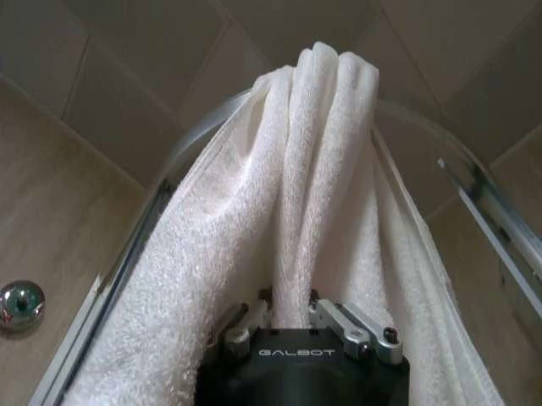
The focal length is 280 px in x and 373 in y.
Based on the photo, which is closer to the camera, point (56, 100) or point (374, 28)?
point (374, 28)

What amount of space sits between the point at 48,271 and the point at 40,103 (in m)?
0.45

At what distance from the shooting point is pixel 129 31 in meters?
0.78

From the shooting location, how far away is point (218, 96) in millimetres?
851

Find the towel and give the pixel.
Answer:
(293, 168)

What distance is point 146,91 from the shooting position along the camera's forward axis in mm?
854

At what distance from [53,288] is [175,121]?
0.48m

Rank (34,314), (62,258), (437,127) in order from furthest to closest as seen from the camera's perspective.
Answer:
(62,258), (34,314), (437,127)

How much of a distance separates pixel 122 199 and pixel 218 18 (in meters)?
0.55

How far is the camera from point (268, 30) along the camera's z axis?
0.77 meters

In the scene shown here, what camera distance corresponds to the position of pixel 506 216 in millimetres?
446

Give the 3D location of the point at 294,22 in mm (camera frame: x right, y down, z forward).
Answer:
(56, -390, 765)

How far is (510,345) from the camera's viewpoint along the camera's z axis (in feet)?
2.27

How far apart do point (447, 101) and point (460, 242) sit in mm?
346

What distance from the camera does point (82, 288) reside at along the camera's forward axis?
0.73 meters

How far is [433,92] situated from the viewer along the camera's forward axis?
83.5 centimetres

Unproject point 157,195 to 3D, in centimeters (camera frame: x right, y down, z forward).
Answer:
(-24.5, -2.1, 57.7)

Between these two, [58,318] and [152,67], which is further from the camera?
[152,67]
